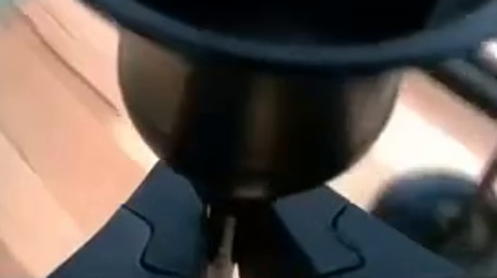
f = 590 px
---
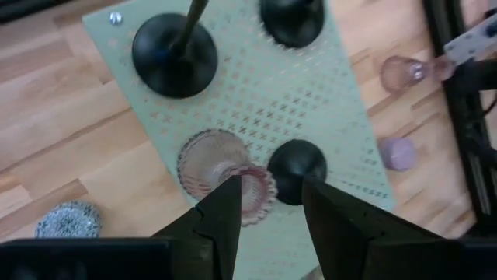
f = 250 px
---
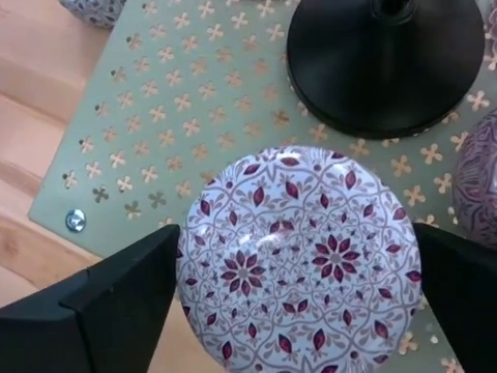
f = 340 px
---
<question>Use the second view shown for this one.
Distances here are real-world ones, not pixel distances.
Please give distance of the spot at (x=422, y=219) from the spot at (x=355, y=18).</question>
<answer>around 446 millimeters</answer>
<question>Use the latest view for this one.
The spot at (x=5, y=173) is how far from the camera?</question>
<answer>around 324 millimeters</answer>
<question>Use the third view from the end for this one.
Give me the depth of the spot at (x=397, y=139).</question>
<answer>around 308 millimeters</answer>
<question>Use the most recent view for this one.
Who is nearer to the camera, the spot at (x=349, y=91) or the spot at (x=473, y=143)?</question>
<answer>the spot at (x=473, y=143)</answer>
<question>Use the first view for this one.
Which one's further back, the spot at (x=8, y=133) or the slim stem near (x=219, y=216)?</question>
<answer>the spot at (x=8, y=133)</answer>
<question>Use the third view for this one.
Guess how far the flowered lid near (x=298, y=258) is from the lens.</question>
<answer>around 80 millimeters</answer>
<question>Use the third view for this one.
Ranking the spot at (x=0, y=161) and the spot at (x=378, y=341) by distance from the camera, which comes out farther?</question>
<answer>the spot at (x=0, y=161)</answer>
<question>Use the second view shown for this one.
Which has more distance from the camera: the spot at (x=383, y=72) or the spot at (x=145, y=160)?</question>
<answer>the spot at (x=383, y=72)</answer>
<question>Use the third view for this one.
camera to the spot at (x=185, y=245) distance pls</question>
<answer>around 89 millimeters</answer>
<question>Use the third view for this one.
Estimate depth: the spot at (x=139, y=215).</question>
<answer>around 137 millimeters</answer>
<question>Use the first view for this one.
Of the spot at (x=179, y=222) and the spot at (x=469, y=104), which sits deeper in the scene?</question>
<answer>the spot at (x=469, y=104)</answer>
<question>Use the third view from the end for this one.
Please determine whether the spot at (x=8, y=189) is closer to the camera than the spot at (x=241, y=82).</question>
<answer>no</answer>
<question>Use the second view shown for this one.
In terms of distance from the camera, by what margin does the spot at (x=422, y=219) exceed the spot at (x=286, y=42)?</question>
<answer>around 310 millimeters</answer>
